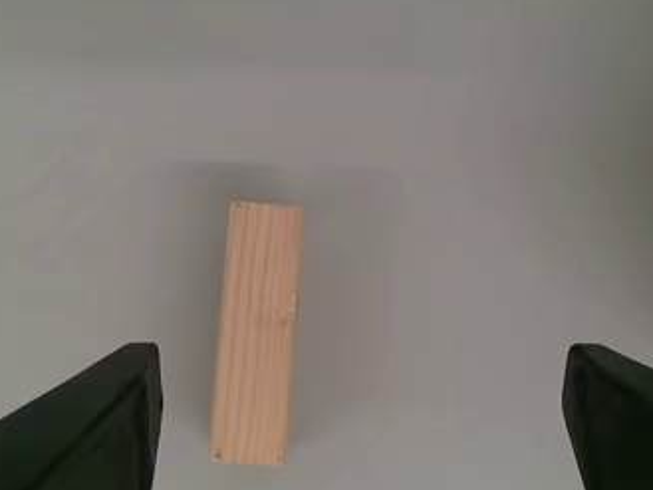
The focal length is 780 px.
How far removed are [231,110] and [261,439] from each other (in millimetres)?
193

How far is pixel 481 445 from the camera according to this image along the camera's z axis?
428mm

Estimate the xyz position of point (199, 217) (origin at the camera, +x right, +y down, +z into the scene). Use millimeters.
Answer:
(-72, -16, 439)

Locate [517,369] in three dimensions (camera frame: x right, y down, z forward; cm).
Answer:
(10.5, 7.0, 43.6)

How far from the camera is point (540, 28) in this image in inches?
18.52

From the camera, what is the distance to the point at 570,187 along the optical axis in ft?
1.497

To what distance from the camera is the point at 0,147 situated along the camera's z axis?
17.22 inches

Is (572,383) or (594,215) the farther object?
(594,215)

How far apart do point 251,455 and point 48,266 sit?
16.4 cm

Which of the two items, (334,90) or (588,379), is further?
(334,90)

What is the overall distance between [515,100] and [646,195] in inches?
3.67

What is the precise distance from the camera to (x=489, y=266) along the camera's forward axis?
0.445 m

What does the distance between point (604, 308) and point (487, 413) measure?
0.295ft

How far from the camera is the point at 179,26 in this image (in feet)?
1.496

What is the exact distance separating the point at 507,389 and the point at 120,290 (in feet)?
0.726

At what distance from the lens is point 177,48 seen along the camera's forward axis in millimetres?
454

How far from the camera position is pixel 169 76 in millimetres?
451

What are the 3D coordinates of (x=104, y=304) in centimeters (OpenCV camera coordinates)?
(-12.4, 3.3, 42.7)

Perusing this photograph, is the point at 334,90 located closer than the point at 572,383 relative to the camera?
No

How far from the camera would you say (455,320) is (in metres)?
0.439

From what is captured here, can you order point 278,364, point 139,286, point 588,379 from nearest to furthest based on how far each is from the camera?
1. point 588,379
2. point 278,364
3. point 139,286

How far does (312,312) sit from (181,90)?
0.150m

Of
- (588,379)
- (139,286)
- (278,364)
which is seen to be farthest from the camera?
(139,286)
